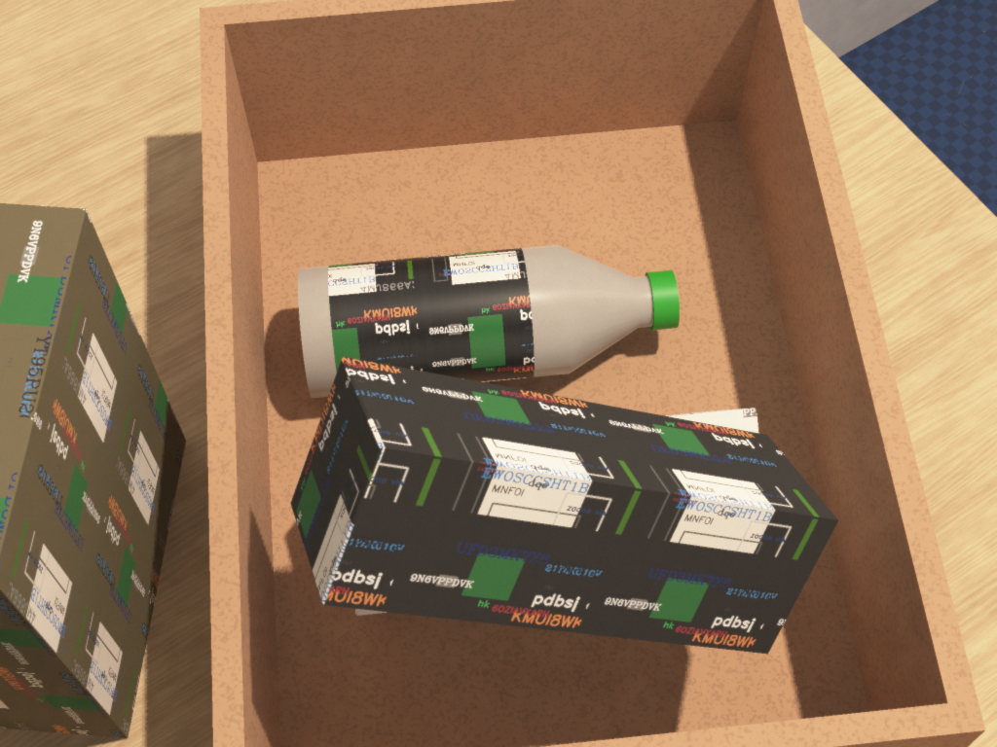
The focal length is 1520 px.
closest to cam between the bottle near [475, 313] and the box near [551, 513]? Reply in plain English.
The box, it seems.
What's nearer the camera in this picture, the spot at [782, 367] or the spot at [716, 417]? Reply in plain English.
That would be the spot at [716, 417].
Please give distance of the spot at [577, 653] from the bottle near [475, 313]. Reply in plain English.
I'd say 17.1 centimetres.
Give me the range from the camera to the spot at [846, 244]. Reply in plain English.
Somewhere near 69.8 centimetres.
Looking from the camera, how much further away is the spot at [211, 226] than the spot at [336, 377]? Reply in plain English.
The spot at [211, 226] is 13.0 centimetres farther back.
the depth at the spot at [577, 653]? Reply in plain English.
About 72.9 centimetres.
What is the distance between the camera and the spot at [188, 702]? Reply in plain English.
The spot at [188, 702] sits about 72.1 centimetres away.
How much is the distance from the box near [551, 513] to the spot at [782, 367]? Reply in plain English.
About 28.2 centimetres apart.
